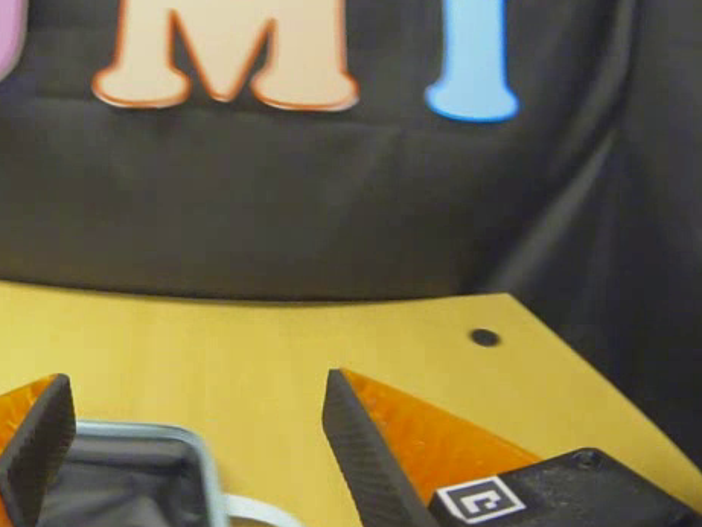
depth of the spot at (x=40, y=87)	47.1 centimetres
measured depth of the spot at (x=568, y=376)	64.2 centimetres
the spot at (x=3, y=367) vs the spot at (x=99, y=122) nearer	the spot at (x=3, y=367)
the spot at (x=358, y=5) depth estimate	55.7 centimetres
